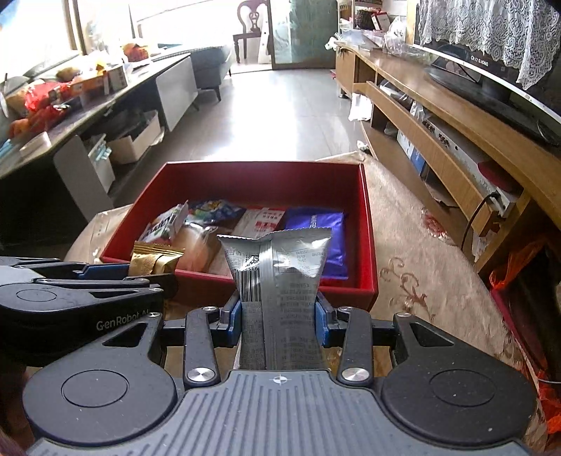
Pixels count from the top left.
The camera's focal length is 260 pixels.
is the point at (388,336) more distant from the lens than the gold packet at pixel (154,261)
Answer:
No
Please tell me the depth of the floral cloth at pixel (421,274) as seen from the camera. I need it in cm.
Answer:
Approx. 27.2 centimetres
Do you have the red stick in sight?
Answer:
No
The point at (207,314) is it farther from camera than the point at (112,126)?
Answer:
No
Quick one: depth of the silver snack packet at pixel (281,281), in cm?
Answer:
Approx. 12.4 centimetres
